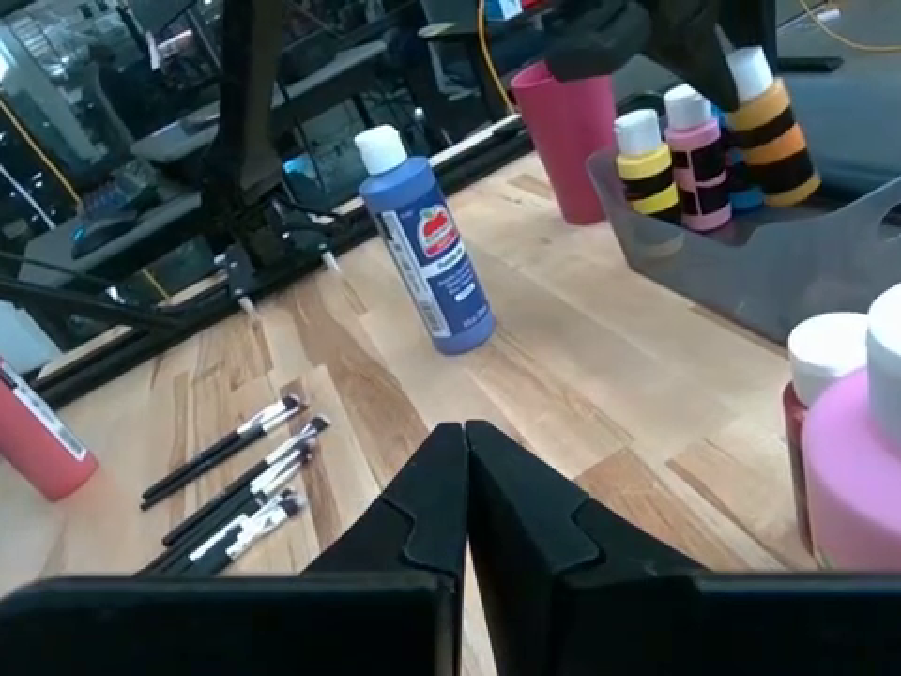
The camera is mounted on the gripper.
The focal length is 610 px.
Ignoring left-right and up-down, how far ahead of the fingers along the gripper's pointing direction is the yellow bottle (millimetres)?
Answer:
317 millimetres
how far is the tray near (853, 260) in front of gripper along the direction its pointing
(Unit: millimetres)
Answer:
182 millimetres
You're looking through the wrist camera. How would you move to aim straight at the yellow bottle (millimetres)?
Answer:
141 millimetres to the right, 22 millimetres up
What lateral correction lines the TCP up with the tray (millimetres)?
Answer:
194 millimetres to the right
